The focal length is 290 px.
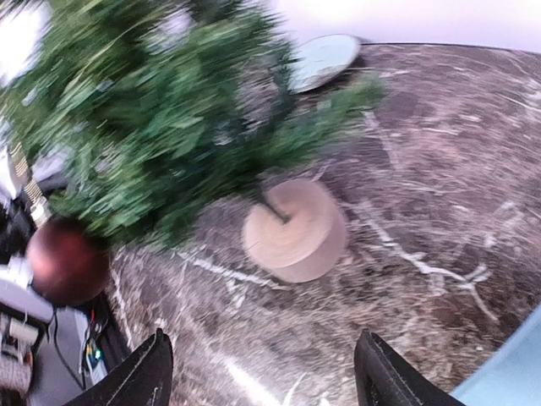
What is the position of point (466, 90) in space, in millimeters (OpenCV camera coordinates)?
(278, -154, 308)

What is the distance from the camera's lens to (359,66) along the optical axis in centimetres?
46.2

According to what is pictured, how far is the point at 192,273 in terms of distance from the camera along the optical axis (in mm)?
419

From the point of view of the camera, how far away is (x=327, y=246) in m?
0.278

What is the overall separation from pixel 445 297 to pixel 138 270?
0.496 meters

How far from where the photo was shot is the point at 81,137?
4.56 inches

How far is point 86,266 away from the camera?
0.127 meters

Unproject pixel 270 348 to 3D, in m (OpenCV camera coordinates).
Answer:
(0.008, 0.156, 0.288)

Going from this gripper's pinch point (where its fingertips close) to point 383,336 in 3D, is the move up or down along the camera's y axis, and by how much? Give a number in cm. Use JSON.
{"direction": "down", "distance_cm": 7.0}

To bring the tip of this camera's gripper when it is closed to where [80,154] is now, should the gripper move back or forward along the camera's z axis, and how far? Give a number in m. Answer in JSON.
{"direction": "forward", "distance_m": 0.024}

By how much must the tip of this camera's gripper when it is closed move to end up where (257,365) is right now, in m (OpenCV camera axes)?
(-0.006, 0.125, 0.189)

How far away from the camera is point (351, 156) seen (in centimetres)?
36.8

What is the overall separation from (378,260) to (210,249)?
244 mm

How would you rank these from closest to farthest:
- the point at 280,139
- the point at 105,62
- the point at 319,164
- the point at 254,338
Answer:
the point at 105,62 < the point at 280,139 < the point at 254,338 < the point at 319,164

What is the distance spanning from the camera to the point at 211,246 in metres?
0.426

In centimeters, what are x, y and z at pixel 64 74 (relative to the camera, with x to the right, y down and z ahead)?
(-9.6, -6.3, 10.8)

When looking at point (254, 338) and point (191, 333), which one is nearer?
point (254, 338)

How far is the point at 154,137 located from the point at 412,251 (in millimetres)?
252

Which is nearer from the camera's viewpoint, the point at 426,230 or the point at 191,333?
the point at 426,230

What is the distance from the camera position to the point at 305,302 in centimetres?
29.6

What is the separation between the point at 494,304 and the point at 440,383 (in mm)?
82

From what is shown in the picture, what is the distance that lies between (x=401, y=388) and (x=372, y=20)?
1.960 feet

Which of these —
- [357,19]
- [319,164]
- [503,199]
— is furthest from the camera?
[357,19]

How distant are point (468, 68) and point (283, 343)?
0.451 m

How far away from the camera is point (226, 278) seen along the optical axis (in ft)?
1.231

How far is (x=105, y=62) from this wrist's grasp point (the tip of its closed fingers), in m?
0.137

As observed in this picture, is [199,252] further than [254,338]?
Yes
